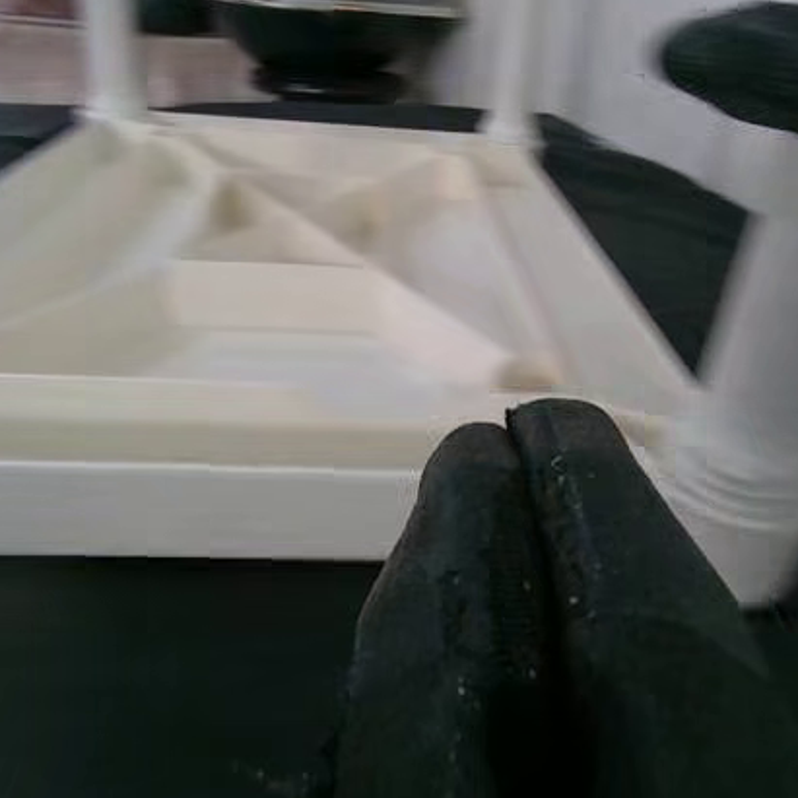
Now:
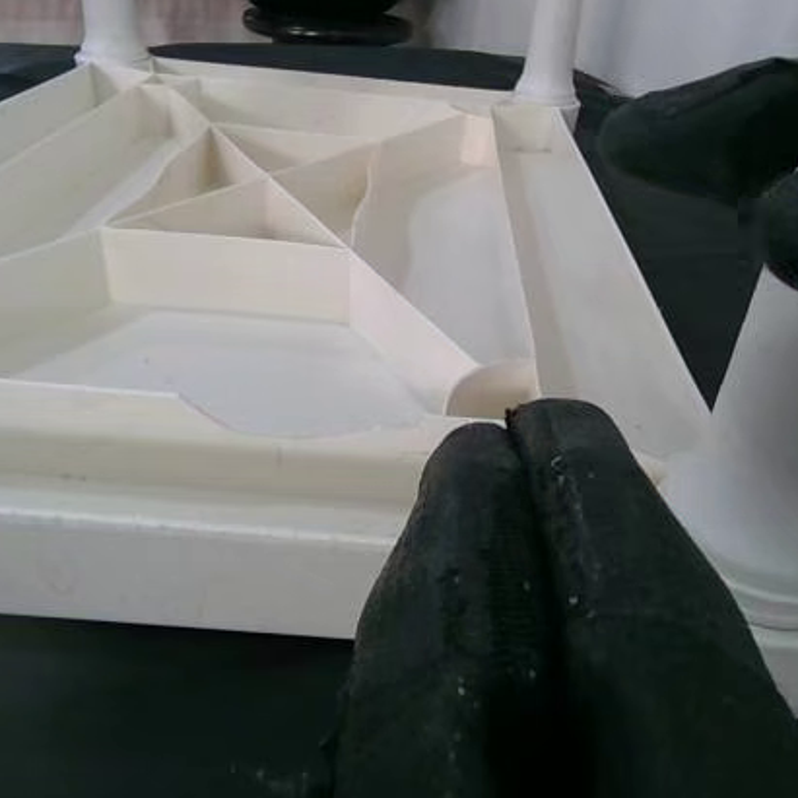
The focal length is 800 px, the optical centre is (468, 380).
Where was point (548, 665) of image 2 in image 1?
on the gripper
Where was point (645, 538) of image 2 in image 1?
on the gripper
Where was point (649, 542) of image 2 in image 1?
on the gripper
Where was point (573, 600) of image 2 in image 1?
on the gripper
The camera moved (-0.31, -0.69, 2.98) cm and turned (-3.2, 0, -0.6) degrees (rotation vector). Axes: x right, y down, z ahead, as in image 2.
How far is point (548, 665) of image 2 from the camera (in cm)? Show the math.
In image 1: it moves with the camera, so can't triangulate
Depth by eye ≈ 6.1 cm
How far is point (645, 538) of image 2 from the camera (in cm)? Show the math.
In image 1: it moves with the camera, so can't triangulate
Depth by eye ≈ 6.6 cm
